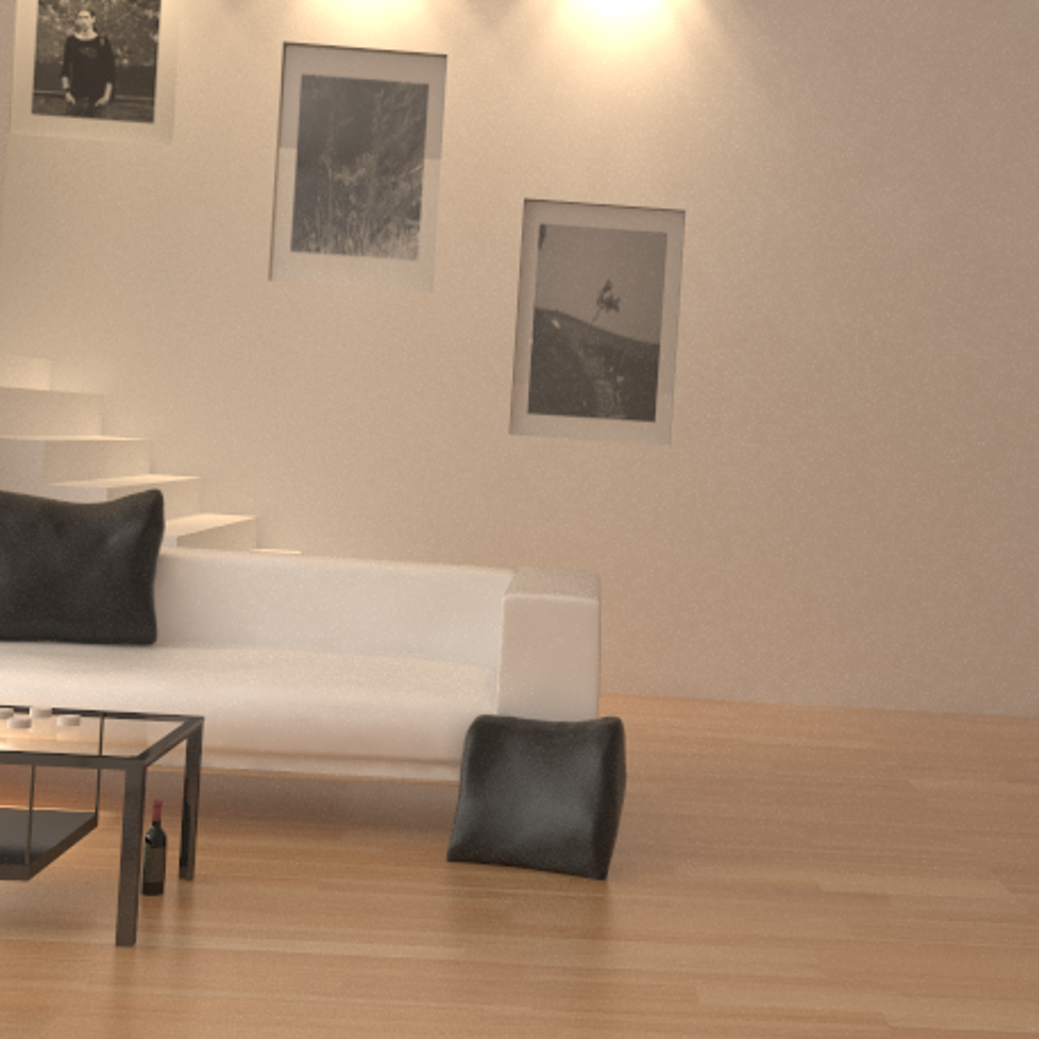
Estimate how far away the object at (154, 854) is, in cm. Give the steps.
Endpoints: (157, 800), (152, 896)
Actual span ≈ 24.1 cm
Span in pixels = √((157 − 152)² + (896 − 800)²) = 96 px
Focal length ≈ 2010 px
Distance from the camera = focal length × actual span / span in pixels = 2010 × 24.1 / 96 = 504.6 cm
